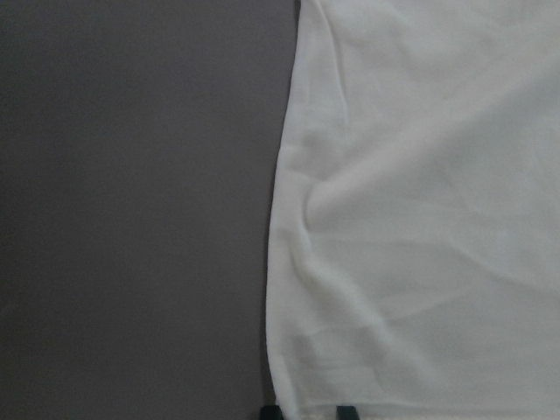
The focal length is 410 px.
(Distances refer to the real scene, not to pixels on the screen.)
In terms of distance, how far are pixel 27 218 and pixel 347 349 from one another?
0.431 feet

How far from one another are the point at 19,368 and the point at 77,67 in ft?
0.376

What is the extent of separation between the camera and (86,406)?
0.152m

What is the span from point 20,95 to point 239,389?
139 millimetres

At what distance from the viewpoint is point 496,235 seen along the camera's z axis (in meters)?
0.166

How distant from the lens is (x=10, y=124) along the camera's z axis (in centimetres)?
15.1

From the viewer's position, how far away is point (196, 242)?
0.156m

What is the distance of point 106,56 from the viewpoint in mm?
155

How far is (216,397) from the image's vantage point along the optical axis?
0.513 ft

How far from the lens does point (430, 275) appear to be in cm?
16.3

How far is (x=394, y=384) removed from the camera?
0.161 m

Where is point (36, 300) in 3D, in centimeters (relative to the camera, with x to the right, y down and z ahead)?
(-9.1, 3.3, 15.1)

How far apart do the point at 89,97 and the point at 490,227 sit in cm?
16.6

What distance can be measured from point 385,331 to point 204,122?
0.355ft

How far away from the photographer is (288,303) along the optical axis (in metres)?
0.158

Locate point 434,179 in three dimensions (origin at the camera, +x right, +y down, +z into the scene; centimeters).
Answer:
(6.2, -1.3, 16.4)

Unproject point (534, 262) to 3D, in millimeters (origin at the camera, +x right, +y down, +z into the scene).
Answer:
(105, 21, 168)

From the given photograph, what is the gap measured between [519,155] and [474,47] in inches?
1.88
